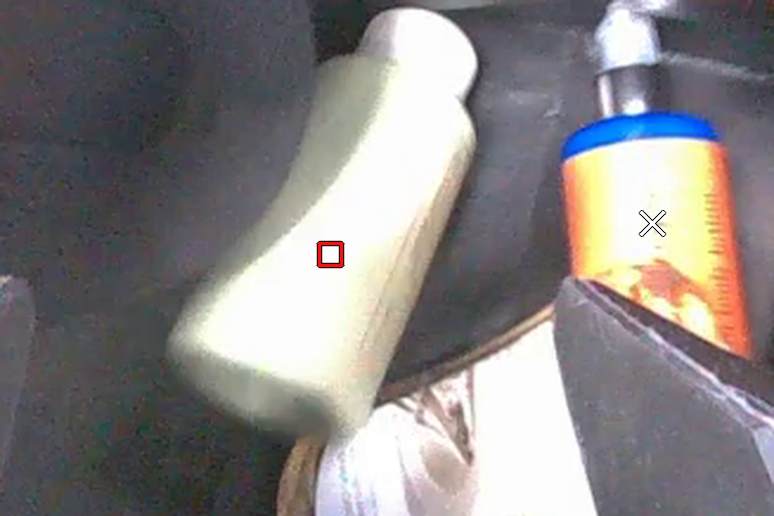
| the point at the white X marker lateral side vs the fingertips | right |
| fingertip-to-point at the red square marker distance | 17 centimetres |
